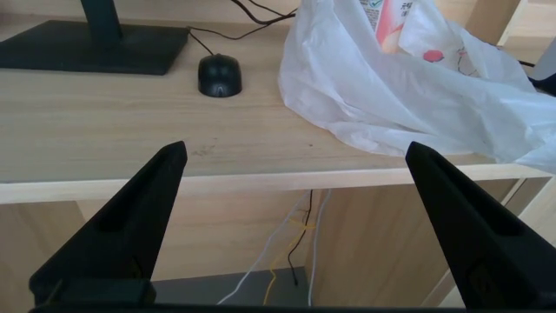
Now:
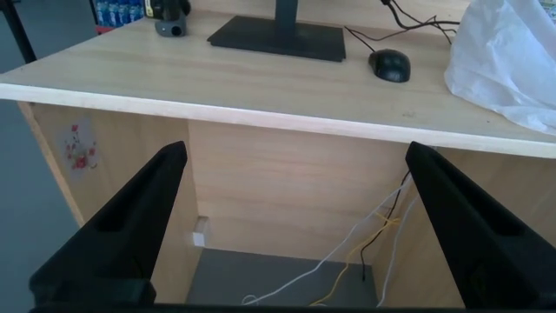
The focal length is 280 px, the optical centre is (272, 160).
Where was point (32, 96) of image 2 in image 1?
out of view
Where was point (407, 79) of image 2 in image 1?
[237, 91]
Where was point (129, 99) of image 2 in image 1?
out of view
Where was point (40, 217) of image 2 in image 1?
out of view
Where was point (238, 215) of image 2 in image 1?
hidden
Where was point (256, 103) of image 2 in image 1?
out of view
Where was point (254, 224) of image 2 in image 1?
[166, 247]
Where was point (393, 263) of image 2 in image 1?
[317, 266]
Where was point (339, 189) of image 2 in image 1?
[248, 200]
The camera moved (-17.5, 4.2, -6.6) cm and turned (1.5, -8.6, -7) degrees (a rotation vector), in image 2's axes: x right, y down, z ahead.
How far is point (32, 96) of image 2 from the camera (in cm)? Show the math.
Match in image 1: out of view, so can't triangulate
Estimated depth ≈ 31.9 cm
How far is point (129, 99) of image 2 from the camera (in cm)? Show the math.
Match in image 1: out of view, so can't triangulate
Estimated depth ≈ 31.0 cm
